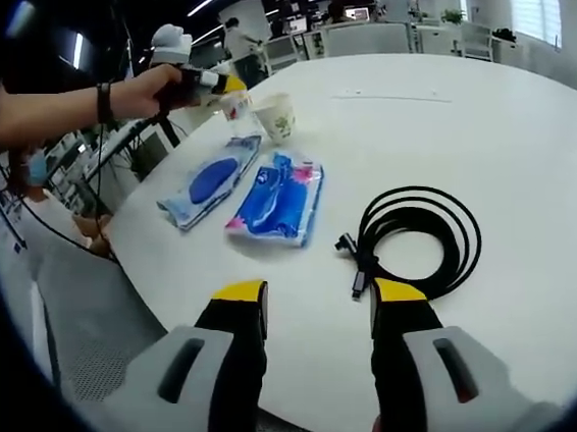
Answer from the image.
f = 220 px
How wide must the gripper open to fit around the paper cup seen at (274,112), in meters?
Around 0.059 meters
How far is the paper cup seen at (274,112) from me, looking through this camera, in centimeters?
Around 34.5 centimeters
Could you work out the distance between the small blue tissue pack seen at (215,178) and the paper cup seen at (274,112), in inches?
Around 6.0 inches
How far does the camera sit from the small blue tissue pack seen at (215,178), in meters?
Around 0.346 meters
